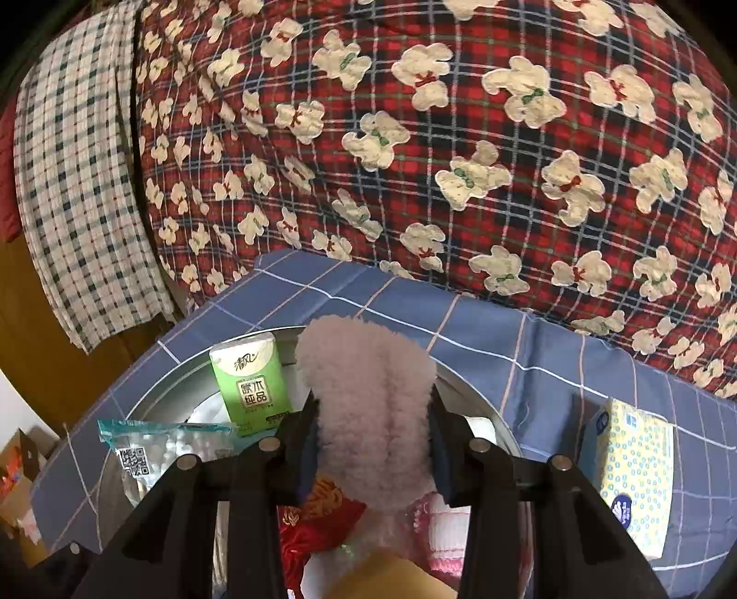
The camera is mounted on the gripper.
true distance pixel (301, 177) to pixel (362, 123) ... 13.1 centimeters
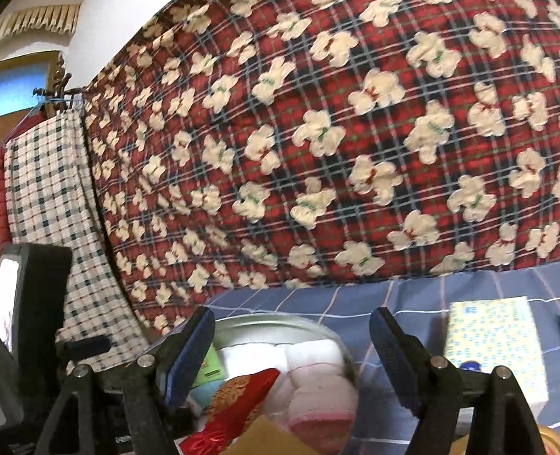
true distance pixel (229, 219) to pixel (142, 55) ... 49.2 centimeters
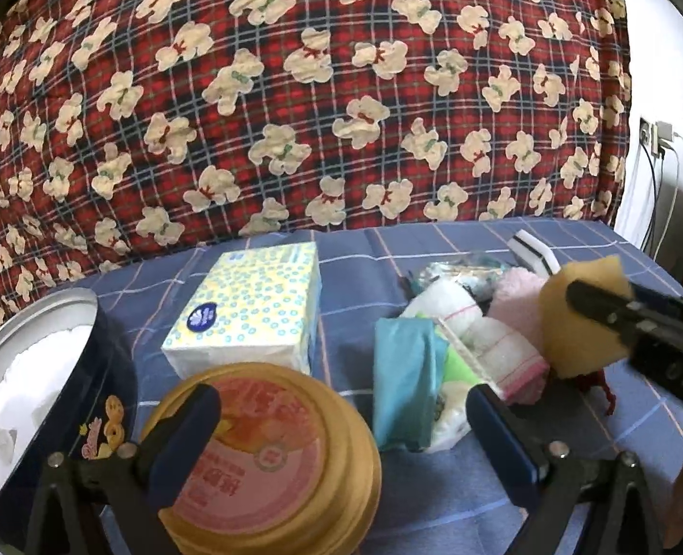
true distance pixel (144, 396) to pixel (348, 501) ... 18.0 centimeters
